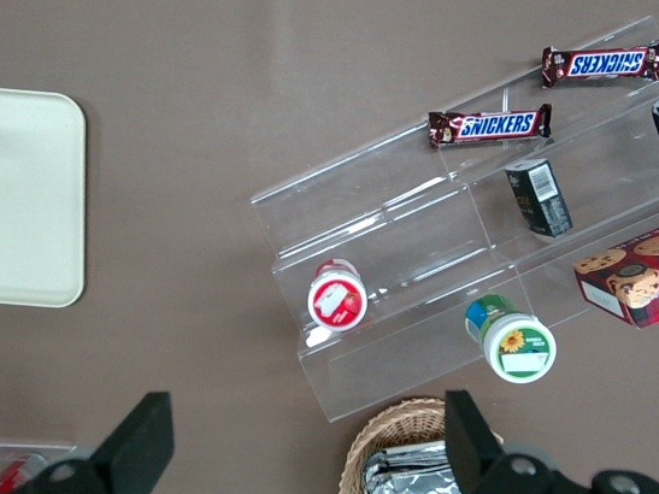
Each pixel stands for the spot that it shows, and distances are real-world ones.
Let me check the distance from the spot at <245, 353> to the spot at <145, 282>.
about 15.2 cm
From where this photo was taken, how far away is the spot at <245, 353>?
about 61.6 cm
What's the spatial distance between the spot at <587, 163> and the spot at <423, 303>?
about 25.9 cm
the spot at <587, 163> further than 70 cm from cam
no
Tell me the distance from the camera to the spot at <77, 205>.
about 58.9 cm
